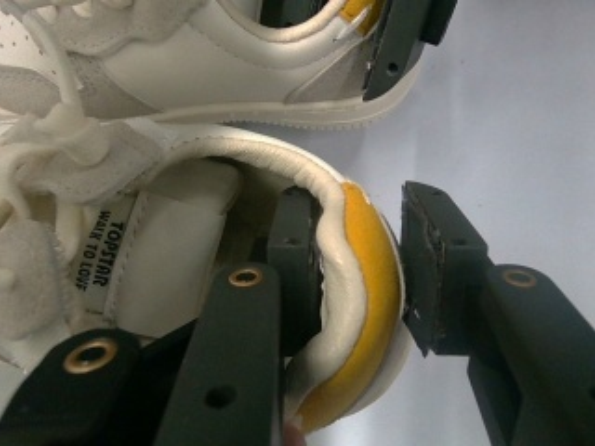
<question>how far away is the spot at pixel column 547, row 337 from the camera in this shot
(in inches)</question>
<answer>2 in</answer>
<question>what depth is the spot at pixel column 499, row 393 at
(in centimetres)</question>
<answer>6 cm</answer>
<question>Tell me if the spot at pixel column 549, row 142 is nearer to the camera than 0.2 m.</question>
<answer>Yes</answer>
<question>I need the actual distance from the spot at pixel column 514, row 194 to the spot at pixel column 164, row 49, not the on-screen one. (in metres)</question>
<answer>0.14 m</answer>
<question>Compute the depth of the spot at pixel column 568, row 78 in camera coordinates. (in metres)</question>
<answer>0.17 m</answer>
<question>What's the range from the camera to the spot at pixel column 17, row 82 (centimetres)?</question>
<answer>14 cm</answer>
